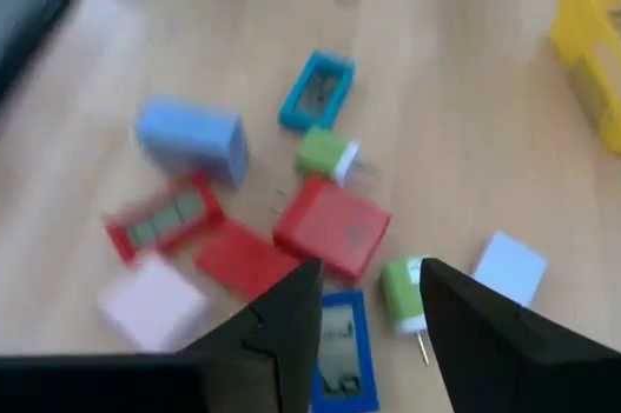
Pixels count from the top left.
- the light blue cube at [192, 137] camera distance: 21 centimetres
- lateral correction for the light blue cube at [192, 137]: 9 centimetres left
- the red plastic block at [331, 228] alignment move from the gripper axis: 2 centimetres left, then 3 centimetres down
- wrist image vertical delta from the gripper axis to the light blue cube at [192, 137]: 2 centimetres up
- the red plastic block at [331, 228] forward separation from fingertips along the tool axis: 10 centimetres
